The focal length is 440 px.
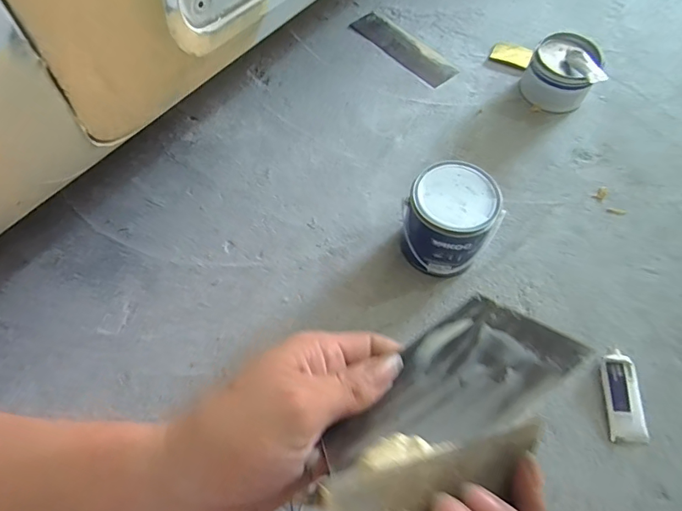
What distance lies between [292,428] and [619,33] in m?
1.32

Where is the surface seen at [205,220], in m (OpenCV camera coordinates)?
(-0.269, -0.069, 0.872)

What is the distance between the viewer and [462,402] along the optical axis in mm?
212

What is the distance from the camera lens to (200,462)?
0.612 ft

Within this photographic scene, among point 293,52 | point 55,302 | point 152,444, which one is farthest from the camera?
point 293,52

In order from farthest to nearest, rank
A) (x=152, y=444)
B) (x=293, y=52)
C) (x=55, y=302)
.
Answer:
(x=293, y=52)
(x=55, y=302)
(x=152, y=444)

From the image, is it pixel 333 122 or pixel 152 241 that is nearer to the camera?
pixel 152 241

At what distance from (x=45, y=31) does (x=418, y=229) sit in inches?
22.31

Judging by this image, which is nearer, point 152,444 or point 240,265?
point 152,444

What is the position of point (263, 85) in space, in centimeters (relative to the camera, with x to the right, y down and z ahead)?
(-18.5, -40.7, 105.3)

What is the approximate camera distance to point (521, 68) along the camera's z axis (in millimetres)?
1064

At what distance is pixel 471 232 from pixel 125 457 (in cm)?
59.3

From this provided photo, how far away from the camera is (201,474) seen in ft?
0.61

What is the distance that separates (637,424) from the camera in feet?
2.19

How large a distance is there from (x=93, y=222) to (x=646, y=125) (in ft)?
3.94

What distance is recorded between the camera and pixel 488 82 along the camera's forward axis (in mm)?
1056

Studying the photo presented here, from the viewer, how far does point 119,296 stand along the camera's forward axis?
0.80m

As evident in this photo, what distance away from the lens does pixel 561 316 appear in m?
0.74

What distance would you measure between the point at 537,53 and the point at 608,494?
851 millimetres

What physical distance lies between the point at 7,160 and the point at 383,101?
78.2cm

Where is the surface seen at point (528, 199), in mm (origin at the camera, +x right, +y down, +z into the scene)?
(381, -115, 893)

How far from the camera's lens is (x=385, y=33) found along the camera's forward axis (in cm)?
113.8

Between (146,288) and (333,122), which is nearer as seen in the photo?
(146,288)
